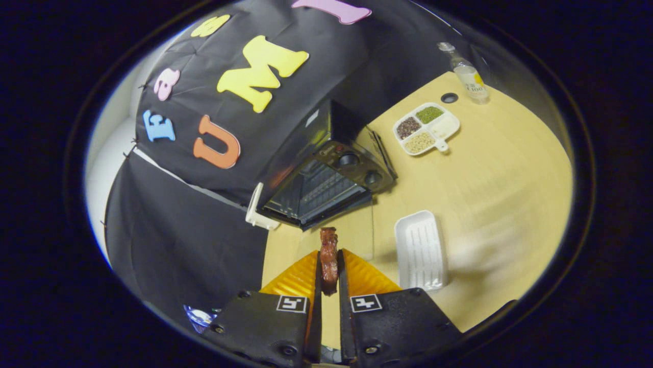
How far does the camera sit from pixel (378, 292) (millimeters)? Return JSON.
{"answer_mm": 71}
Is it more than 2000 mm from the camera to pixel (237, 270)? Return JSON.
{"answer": false}
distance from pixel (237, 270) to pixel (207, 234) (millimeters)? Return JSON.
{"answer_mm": 284}
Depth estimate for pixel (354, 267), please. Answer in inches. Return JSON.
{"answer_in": 4.1}
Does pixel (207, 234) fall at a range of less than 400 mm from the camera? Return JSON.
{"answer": false}
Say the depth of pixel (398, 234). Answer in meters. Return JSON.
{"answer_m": 0.265}
